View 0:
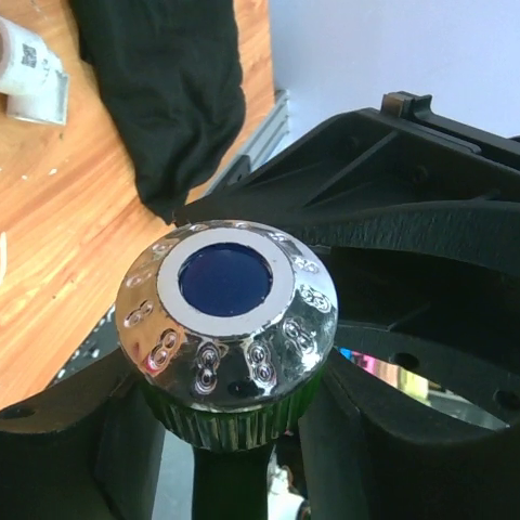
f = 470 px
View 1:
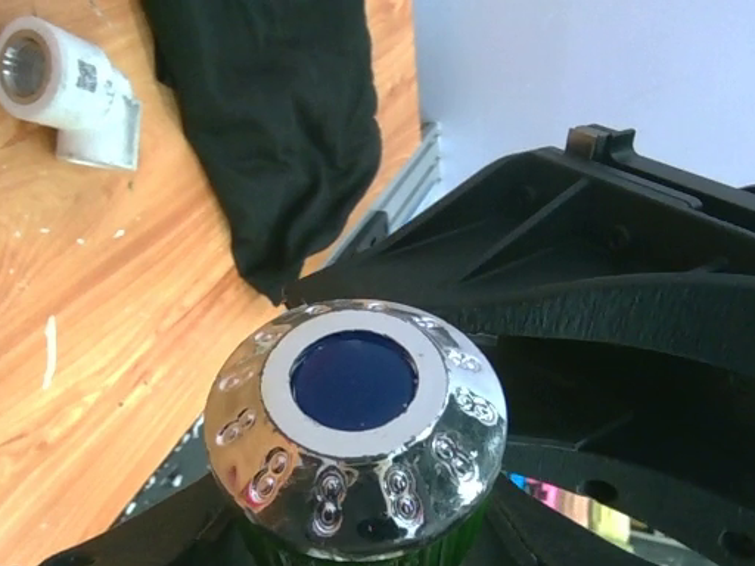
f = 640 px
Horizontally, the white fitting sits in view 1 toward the left.
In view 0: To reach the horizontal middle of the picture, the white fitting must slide right.
